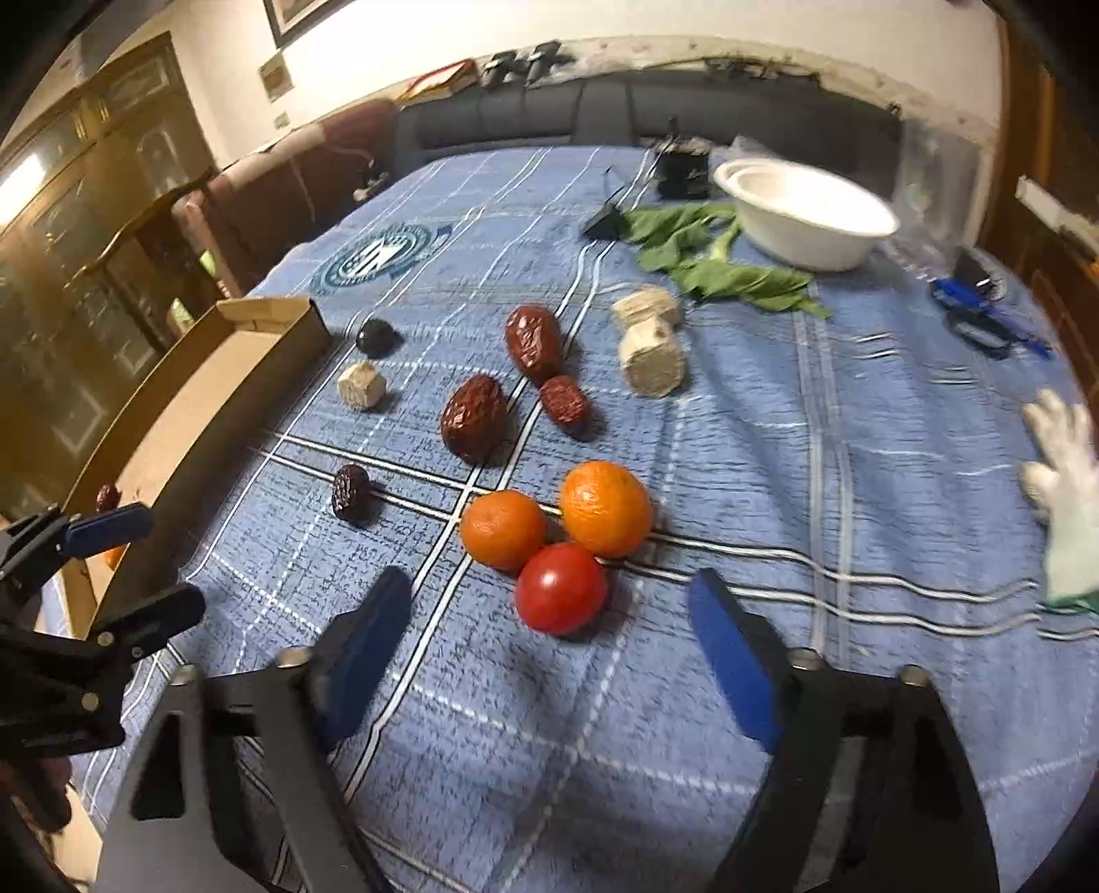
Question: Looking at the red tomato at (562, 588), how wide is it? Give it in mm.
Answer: Maybe 28 millimeters.

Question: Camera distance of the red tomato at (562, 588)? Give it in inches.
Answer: Close to 4.9 inches.

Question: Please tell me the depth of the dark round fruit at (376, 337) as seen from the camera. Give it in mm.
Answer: The dark round fruit at (376, 337) sits about 245 millimeters away.

